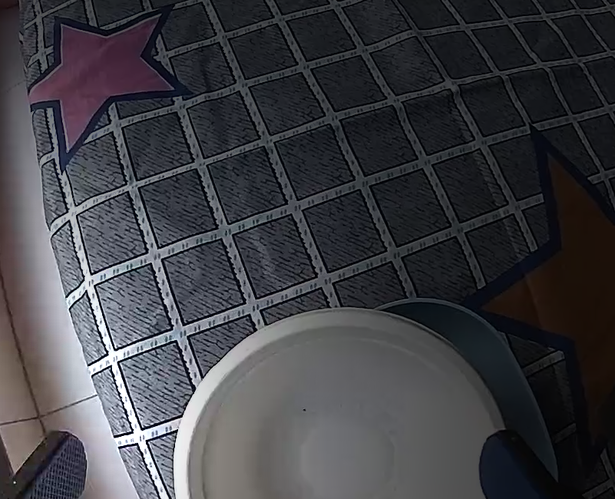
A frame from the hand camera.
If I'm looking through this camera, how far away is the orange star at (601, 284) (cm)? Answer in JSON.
{"value_cm": 24}

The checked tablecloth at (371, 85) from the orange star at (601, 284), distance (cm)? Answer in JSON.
{"value_cm": 18}

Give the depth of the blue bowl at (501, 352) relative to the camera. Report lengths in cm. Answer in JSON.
{"value_cm": 19}

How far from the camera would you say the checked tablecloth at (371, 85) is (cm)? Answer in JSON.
{"value_cm": 27}

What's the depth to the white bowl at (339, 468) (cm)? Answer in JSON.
{"value_cm": 20}

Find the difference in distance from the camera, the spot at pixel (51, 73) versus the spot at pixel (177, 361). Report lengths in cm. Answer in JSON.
{"value_cm": 4}

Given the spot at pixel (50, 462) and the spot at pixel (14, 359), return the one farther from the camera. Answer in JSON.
{"value": "spot at pixel (14, 359)"}

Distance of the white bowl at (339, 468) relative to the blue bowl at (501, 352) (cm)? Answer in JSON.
{"value_cm": 9}

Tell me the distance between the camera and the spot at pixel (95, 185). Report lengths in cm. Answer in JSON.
{"value_cm": 24}

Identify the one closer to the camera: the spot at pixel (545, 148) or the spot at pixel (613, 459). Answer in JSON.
{"value": "spot at pixel (613, 459)"}

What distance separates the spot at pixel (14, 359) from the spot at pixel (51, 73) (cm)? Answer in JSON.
{"value_cm": 66}

